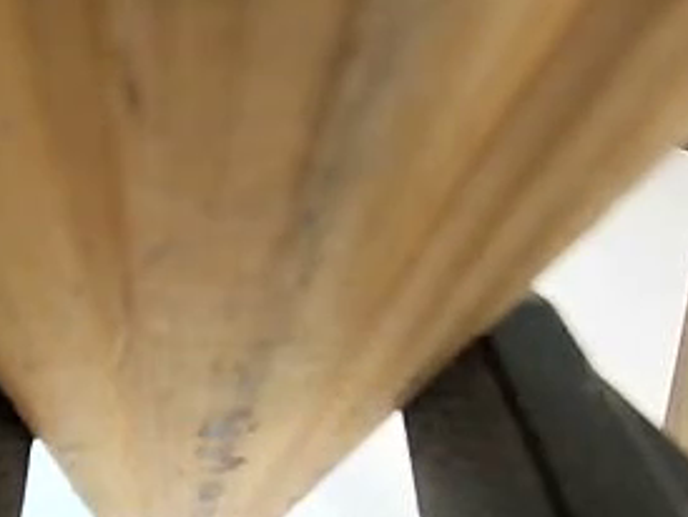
1. How far does point x=679, y=400 lie from the point of view of this shot?
A) 2 inches
B) 8 inches
C) 16 inches
D) 4 inches
B
2. How far is point x=48, y=330 from me, looking through this camera?
A) 8 inches
B) 4 inches
C) 2 inches
C
3. what depth is point x=395, y=385 at
A) 14 inches
B) 29 inches
C) 3 inches
D) 6 inches
C
4. Point x=227, y=325 is how far from the camera?
A) 2 inches
B) 5 inches
C) 1 inch
A
